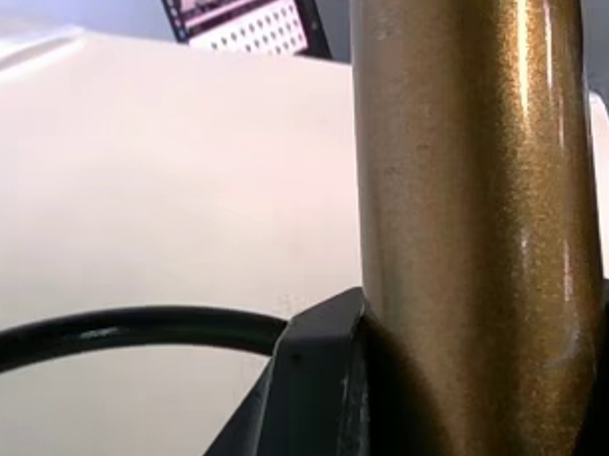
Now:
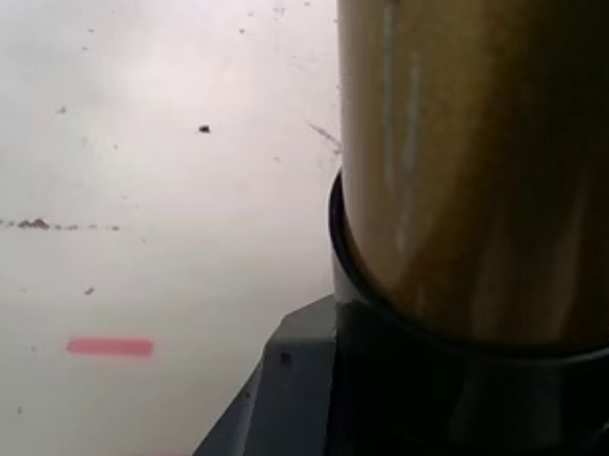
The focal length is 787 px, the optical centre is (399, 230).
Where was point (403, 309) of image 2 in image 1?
on the gripper
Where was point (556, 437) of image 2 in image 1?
on the gripper
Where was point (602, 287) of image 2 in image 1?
on the gripper
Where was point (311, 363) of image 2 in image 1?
on the gripper
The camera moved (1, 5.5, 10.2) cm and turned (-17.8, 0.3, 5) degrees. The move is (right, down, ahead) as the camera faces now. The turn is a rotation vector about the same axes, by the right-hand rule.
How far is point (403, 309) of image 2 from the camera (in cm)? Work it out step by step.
In image 1: it moves with the camera, so can't triangulate
Estimated depth ≈ 6.6 cm
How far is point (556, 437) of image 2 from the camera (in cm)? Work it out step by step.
In image 1: it moves with the camera, so can't triangulate
Estimated depth ≈ 7.0 cm
